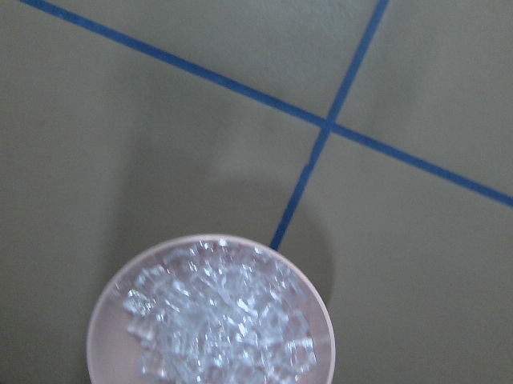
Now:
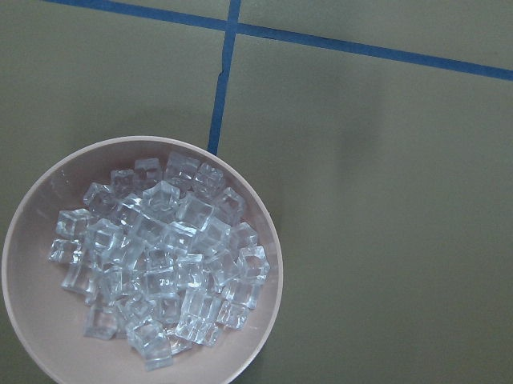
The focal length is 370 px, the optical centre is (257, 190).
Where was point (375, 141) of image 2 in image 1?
[430, 257]
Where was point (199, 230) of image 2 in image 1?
[261, 314]
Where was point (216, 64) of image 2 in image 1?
[305, 155]
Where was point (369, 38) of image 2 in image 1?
[450, 164]
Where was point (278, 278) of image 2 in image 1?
[326, 383]
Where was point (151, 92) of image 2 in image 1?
[241, 167]
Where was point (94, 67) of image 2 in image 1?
[195, 133]
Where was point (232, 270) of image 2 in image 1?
[280, 354]
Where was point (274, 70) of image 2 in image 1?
[356, 173]
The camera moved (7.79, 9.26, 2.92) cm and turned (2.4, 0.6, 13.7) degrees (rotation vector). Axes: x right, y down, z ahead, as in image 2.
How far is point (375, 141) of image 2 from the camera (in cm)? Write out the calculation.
Match in image 1: (430, 257)
Lens distortion: small
Without the rotation = (430, 257) rotated by (-2.4, -0.6, -13.7) degrees = (439, 230)
Parallax in y = 230 - 141 = 89 px
Pixels from centre = 230 - 190 = 40 px
Depth = (focal length * move down - pixels from centre * move ahead) / parallax = (370 * 9.26 - 40 * 2.92) / 89 = (3426.2 - 116.8) / 89 = 3309.4 / 89 = 37.2 cm
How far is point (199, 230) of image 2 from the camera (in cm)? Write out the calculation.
Match in image 1: (261, 314)
Lens distortion: small
Without the rotation = (261, 314) rotated by (-2.4, -0.6, -13.7) degrees = (289, 327)
Parallax in y = 327 - 230 = 97 px
Pixels from centre = 327 - 190 = 137 px
Depth = (focal length * move down - pixels from centre * move ahead) / parallax = (370 * 9.26 - 137 * 2.92) / 97 = (3426.2 - 400.04) / 97 = 3026.16 / 97 = 31.2 cm
